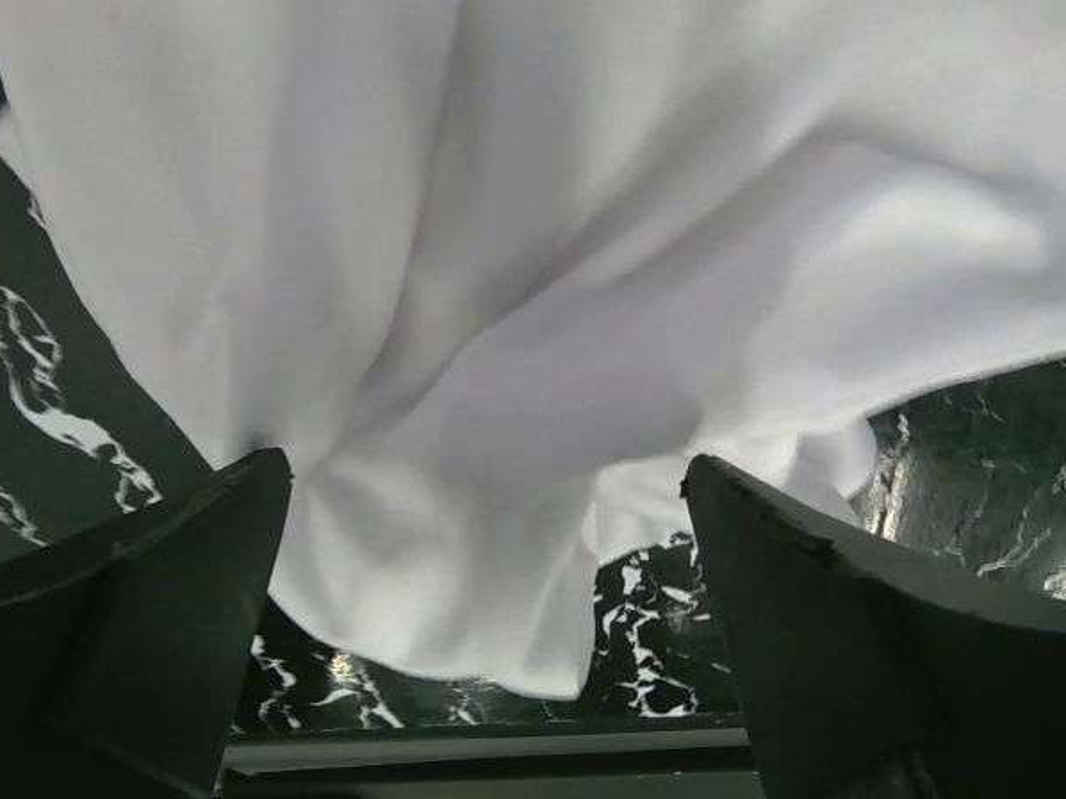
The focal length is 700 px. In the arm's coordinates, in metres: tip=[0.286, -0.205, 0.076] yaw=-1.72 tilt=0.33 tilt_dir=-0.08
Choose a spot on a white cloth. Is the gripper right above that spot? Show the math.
White cloth: pixel (478, 227)
Spot straight below the gripper: (494, 386)
Error right in the image ~ -0.005 m
Error up in the image ~ 0.037 m
Image right, in the arm's axes = (cos(yaw), sin(yaw)) = (cos(-1.72), sin(-1.72)) = (-0.149, -0.989)
Image up, in the arm's axes = (-sin(yaw), cos(yaw)) = (0.989, -0.149)
Move = error right * image right + error up * image up = -0.005 * (-0.149, -0.989) + 0.037 * (0.989, -0.149) = (0.037, -0.001) m
Goal = tip + move = (0.286, -0.205) + (0.037, -0.001) = (0.323, -0.206) m
Distance to move = sqrt(0.037**2 + (-0.001)**2) = 0.037 m
Lined up (within 0.02 m)? 0.037 >= 0.02, so no
